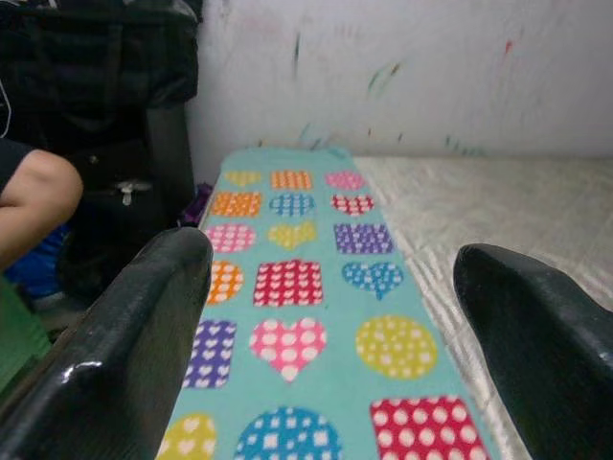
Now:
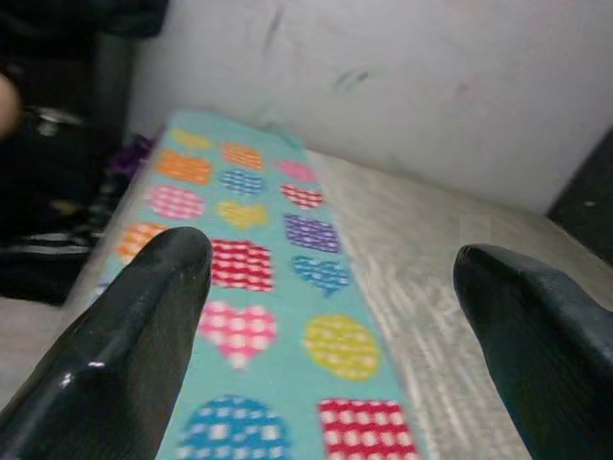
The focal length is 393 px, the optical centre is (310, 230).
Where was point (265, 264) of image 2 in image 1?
[315, 278]
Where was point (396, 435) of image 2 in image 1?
[458, 430]
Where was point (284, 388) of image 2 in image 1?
[335, 394]
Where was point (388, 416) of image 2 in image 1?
[449, 411]
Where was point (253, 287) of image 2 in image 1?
[303, 301]
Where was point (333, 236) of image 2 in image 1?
[386, 236]
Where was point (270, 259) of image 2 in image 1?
[320, 271]
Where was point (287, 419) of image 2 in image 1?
[338, 423]
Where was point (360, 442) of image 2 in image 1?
[417, 440]
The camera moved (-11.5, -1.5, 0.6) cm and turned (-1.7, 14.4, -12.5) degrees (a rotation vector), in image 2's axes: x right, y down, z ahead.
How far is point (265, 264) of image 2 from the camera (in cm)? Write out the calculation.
In image 1: (315, 278)
Lens distortion: small
With the camera's turn undone = (315, 278) rotated by (1.7, -14.4, 12.5) degrees = (206, 257)
Shift in x = 206 − 265 = -59 px
Pixels from centre = 206 − 310 = -104 px
Depth = (focal length × move right − pixels from centre × move ahead) / shift = (393 × (-11.5) − (-104) × 0.6) / (-59) = (-4519.5 − (-62.4)) / (-59) = -4457.1 / (-59) = 75.5 cm
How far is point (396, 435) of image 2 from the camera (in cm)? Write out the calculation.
In image 1: (458, 430)
Lens distortion: small
With the camera's turn undone = (458, 430) rotated by (1.7, -14.4, 12.5) degrees = (311, 422)
Shift in x = 311 − 396 = -85 px
Pixels from centre = 311 − 310 = 1 px
Depth = (focal length × move right − pixels from centre × move ahead) / shift = (393 × (-11.5) − 1 × 0.6) / (-85) = (-4519.5 − 0.6) / (-85) = -4520.1 / (-85) = 53.2 cm
